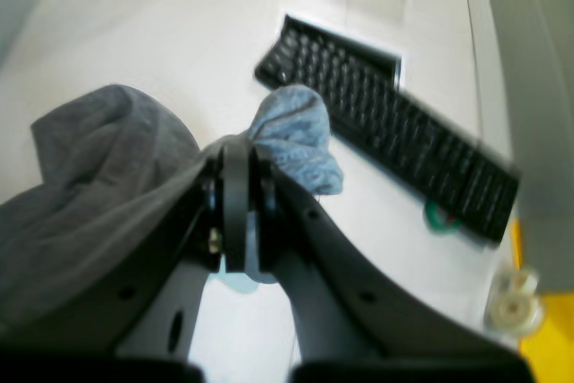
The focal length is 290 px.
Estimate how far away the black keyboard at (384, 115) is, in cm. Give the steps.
Actual span ≈ 44.6 cm
Edge pixels: (278, 40), (512, 206)
Span in the image = √((512 − 278)² + (206 − 40)²) = 287 px
Depth = focal length × actual span / span in the image = 290 × 44.6 / 287 = 45.1 cm
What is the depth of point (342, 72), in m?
0.47
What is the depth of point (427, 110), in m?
0.47
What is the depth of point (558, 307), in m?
0.43
